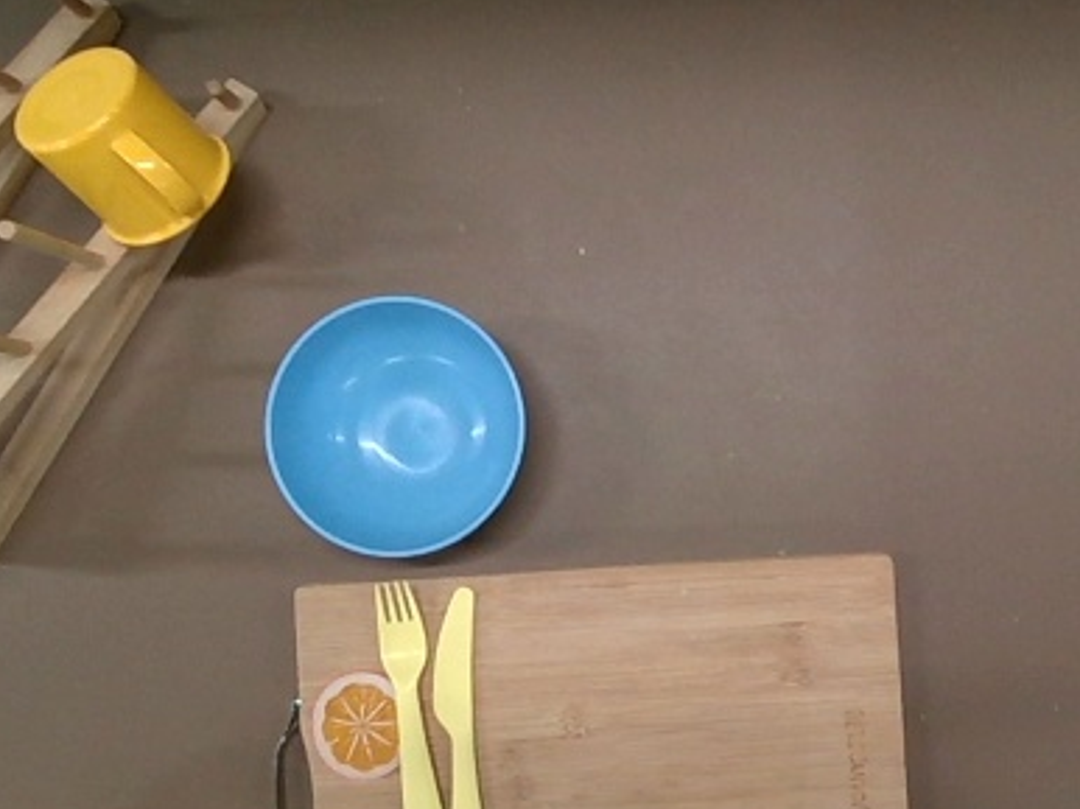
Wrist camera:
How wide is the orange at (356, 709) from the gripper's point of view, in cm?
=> 4.7
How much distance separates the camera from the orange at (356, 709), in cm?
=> 59.0
